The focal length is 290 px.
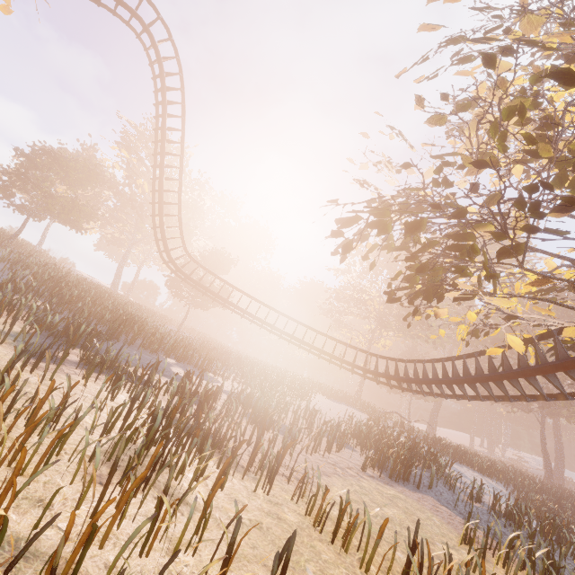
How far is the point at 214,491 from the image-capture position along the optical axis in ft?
15.8

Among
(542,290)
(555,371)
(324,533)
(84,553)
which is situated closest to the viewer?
(84,553)

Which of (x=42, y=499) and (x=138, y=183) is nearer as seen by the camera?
(x=42, y=499)

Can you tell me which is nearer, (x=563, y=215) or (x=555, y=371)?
(x=563, y=215)

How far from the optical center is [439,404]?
162 feet

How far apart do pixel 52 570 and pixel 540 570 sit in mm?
11665

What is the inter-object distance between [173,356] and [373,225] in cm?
1635

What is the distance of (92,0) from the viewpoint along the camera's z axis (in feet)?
60.1

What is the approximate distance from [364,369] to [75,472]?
1998cm

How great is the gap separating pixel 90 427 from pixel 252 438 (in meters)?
5.26

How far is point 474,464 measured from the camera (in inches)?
1004

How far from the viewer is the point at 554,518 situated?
13500 mm

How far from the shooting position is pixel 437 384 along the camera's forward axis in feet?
55.0

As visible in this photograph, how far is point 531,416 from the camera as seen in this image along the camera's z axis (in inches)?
2576

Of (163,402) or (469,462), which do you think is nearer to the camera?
(163,402)

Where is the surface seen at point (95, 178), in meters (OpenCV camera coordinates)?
(-21.11, -12.01, 31.64)

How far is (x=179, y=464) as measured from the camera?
659 cm

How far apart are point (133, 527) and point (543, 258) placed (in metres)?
12.6

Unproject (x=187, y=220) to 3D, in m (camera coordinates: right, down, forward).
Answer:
(-14.65, -9.79, 42.03)

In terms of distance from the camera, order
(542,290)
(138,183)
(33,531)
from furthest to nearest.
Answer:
(138,183) > (542,290) > (33,531)

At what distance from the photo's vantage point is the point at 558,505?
23281 millimetres

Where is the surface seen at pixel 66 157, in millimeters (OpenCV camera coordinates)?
(-23303, -13716, 30375)

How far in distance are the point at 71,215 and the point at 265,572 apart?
36.0 meters
